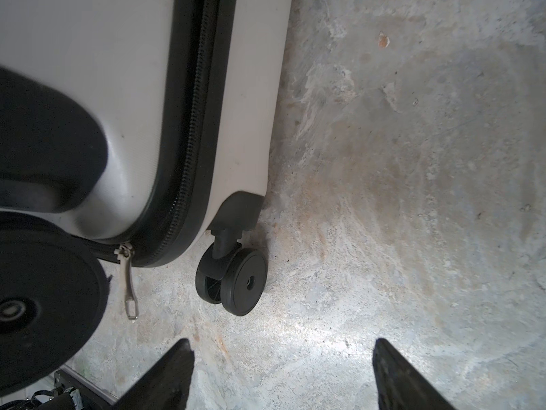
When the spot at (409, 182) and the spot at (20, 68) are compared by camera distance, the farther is the spot at (409, 182).
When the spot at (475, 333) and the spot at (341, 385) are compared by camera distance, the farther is the spot at (341, 385).
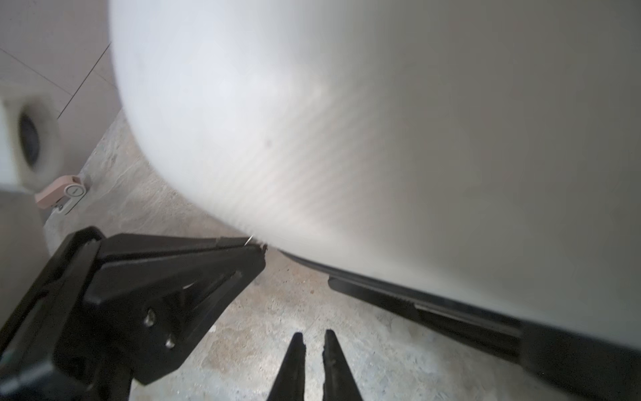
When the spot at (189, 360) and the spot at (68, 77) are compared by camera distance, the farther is the spot at (68, 77).
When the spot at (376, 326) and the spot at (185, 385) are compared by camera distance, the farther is the spot at (185, 385).
